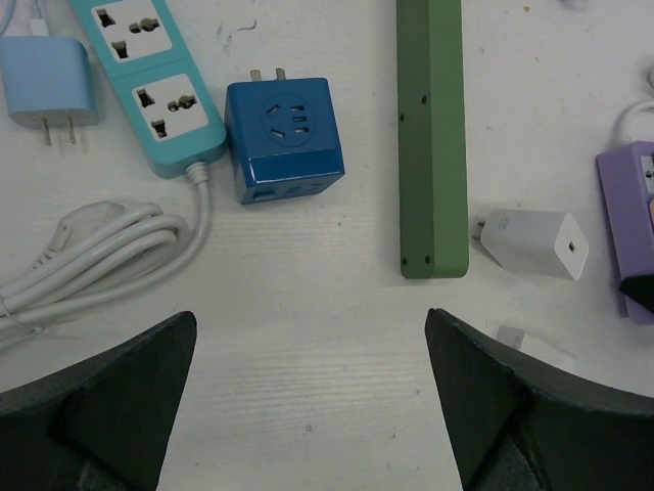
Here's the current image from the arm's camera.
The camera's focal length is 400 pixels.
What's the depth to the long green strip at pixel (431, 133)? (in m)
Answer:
0.266 meters
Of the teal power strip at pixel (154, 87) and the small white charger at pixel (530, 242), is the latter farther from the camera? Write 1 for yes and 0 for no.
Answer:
1
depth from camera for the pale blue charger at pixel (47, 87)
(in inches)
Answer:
8.6 inches
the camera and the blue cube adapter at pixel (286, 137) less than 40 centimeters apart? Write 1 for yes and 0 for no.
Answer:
1
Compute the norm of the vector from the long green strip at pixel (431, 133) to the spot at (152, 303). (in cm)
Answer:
21.2 centimeters
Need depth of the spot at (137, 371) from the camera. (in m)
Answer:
0.100 meters
